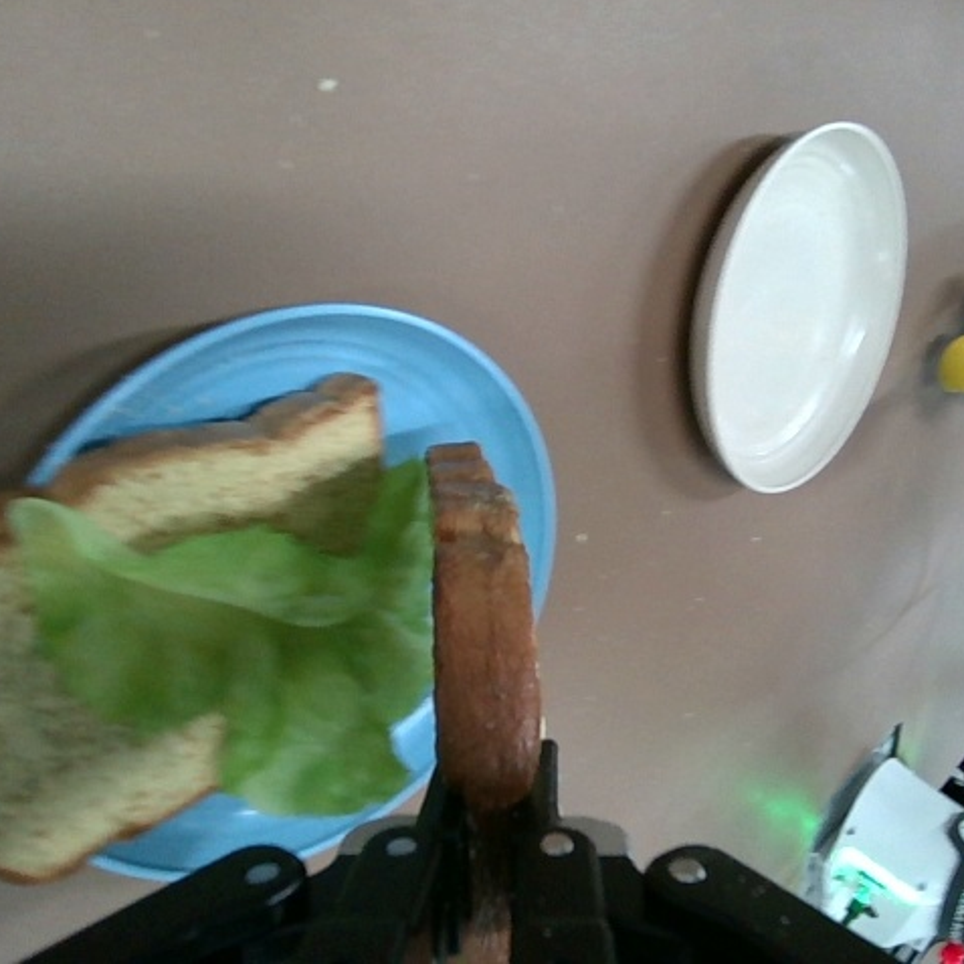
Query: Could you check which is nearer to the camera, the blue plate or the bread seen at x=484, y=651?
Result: The bread
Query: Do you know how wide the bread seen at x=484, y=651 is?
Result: 0.017 m
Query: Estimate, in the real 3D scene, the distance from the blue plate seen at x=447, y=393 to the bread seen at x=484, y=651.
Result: 0.173 m
